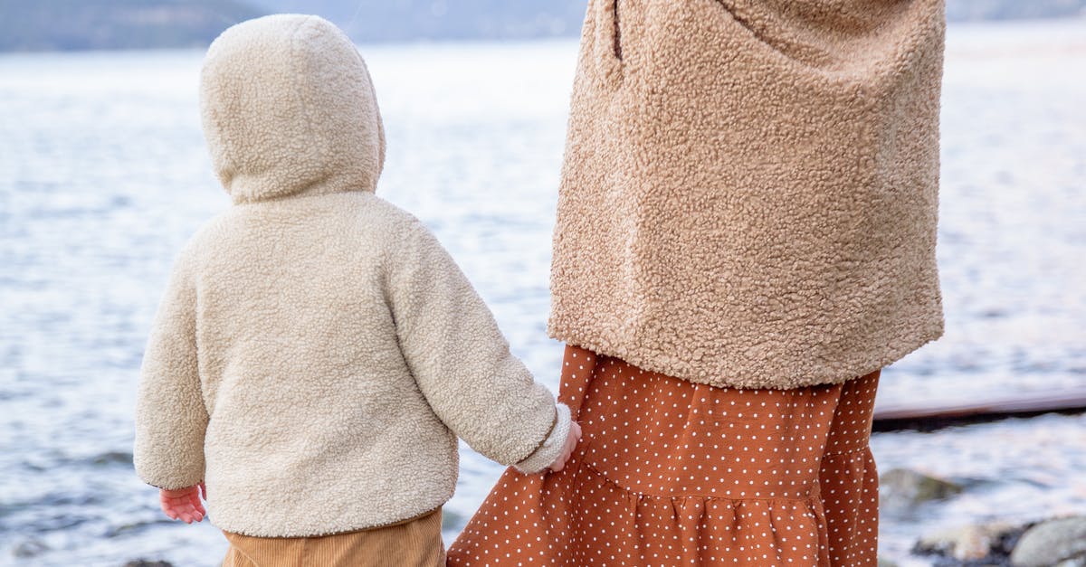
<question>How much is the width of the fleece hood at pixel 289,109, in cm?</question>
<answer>16.5 cm.</answer>
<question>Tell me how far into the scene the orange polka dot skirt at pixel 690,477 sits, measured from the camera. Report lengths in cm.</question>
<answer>164.3 cm.</answer>
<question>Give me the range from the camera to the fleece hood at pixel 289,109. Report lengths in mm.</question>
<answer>1493 mm.</answer>
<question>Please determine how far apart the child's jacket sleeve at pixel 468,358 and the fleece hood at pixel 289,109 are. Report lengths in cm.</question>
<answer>25.5 cm.</answer>
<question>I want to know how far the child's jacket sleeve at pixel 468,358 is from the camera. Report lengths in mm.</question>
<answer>1544 mm.</answer>
